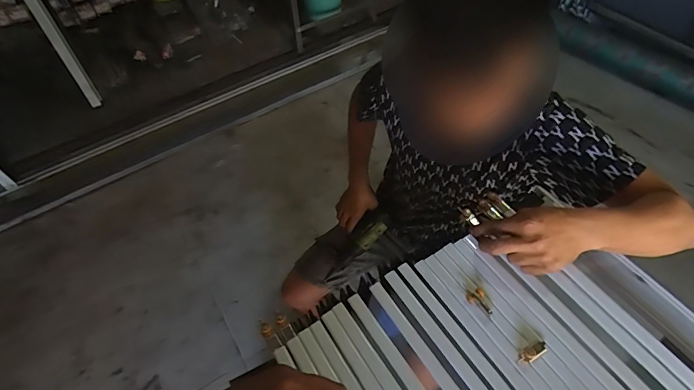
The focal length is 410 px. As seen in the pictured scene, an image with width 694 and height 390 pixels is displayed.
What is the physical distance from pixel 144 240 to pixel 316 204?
2.571 feet

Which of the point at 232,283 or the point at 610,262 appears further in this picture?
the point at 232,283

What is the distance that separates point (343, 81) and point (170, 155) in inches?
43.79

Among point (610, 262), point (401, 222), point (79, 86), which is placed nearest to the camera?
point (610, 262)

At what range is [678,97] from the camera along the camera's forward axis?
1.975 metres

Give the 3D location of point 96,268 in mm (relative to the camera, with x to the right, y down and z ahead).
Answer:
(-1072, 316, 1735)

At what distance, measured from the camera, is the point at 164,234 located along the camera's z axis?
180.3 centimetres

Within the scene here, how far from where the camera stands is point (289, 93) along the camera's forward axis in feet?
7.944

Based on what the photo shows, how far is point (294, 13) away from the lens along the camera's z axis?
2.562m

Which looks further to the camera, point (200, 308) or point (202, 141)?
point (202, 141)

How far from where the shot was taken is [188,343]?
156.5 cm

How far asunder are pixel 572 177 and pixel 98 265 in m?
1.816

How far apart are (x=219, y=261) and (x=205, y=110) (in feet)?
3.414

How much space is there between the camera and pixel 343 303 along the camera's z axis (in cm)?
53.5

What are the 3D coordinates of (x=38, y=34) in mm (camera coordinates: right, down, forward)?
(-1350, -704, 1774)

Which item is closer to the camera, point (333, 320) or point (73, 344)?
point (333, 320)

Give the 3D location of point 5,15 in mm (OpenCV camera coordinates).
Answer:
(-1436, -756, 1704)

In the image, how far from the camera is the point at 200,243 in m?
1.776

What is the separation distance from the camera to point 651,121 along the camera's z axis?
79.68 inches

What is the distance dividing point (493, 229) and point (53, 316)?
1.744 meters

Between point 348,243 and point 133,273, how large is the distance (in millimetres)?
1076

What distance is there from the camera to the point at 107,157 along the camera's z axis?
6.776 feet

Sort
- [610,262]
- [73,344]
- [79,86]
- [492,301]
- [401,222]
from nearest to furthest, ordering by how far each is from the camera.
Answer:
[492,301]
[610,262]
[401,222]
[73,344]
[79,86]
